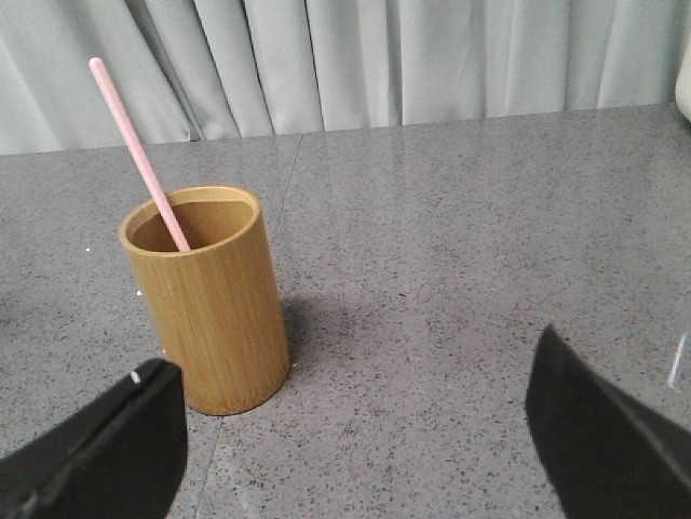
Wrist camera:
Q: From the camera's own point of view, is the cup toward its left or right?
A: left
Q: In a selfie-style mirrored version of this photo, is the cup on the left side?
A: no
